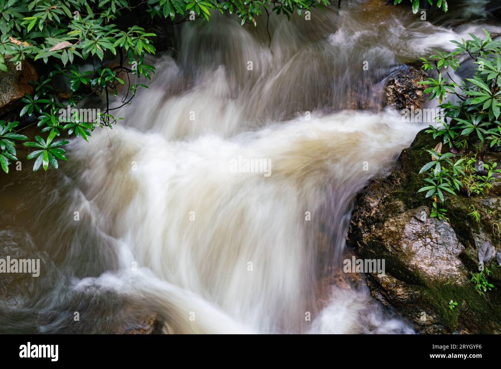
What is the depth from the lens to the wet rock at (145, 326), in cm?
321.3
